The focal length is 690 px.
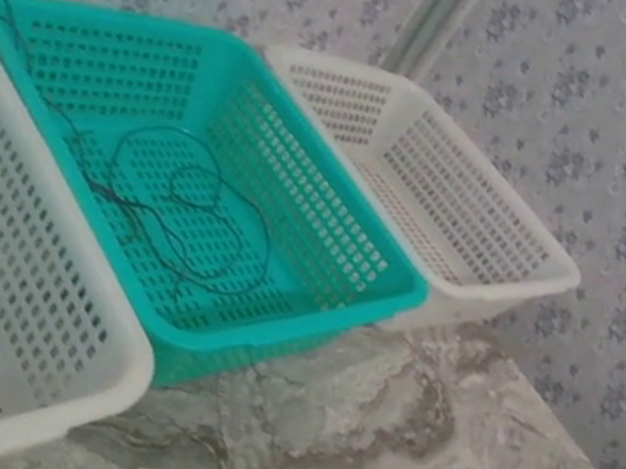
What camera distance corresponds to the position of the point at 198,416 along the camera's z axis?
0.488m

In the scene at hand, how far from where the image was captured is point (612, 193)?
729 millimetres

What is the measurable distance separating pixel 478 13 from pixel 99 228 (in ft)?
1.930

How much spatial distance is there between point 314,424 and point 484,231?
363 millimetres

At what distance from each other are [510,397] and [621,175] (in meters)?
0.261

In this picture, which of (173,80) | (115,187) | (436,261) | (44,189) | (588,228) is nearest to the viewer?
(44,189)

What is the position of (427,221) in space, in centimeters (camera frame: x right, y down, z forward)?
(14.0, -1.5, 84.3)

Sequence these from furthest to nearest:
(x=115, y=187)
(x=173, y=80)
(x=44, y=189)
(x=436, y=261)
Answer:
1. (x=436, y=261)
2. (x=173, y=80)
3. (x=115, y=187)
4. (x=44, y=189)

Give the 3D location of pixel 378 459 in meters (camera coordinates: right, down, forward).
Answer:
(0.052, 0.181, 0.543)

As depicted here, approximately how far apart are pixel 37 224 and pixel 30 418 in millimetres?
153

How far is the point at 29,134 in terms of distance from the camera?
0.449 m

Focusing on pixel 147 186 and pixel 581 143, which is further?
pixel 581 143

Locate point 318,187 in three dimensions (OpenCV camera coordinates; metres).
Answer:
(0.005, -0.041, 0.631)

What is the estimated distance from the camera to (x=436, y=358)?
0.675m

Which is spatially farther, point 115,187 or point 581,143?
point 581,143

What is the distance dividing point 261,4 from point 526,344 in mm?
481

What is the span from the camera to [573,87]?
757mm

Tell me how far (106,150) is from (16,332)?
0.829ft

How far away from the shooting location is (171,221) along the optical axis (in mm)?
620

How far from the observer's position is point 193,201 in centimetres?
65.3

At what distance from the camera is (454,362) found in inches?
26.98

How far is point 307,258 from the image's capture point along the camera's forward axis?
2.074 ft
